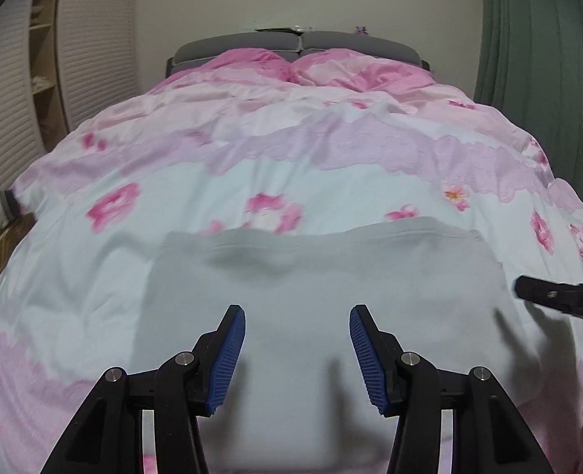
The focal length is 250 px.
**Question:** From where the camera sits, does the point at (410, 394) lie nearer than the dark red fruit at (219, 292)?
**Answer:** I can't answer that: there isn't a dark red fruit in the photo.

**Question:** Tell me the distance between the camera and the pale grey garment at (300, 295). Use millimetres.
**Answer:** 189 millimeters

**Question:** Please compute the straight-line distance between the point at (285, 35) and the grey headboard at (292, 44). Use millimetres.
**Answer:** 100 millimeters

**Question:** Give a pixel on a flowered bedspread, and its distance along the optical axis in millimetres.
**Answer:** (176, 180), 267 millimeters

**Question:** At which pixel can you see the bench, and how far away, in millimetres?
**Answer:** I can't find the bench in this picture.

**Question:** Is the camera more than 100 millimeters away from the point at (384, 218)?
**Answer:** Yes

